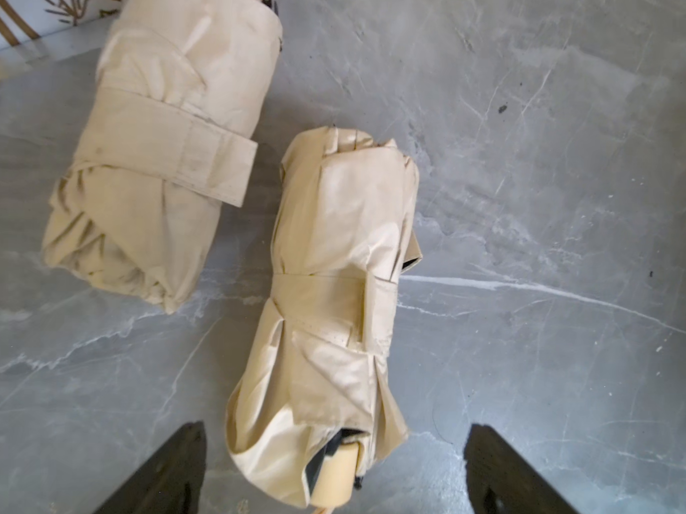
Describe the move, relative to the hand, that would put the fingertips at the cream fabric umbrella at pixel (190, 54). I need it in cm. Positive means right and down and forward.
Answer:
-6.1, -9.5, +10.3
